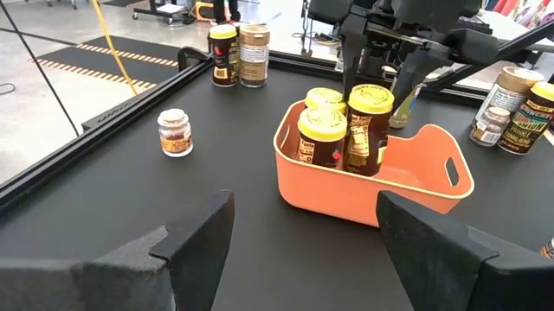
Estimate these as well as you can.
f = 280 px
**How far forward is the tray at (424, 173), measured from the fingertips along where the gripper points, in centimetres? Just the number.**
24.6

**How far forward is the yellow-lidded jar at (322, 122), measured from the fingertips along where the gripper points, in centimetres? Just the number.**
17.7

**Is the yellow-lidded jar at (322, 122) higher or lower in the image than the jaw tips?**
higher

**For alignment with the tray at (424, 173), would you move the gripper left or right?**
right

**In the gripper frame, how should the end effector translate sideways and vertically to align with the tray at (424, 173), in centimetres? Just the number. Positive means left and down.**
[-18.2, 8.9]

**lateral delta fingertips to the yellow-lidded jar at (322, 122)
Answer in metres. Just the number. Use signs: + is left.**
-0.032

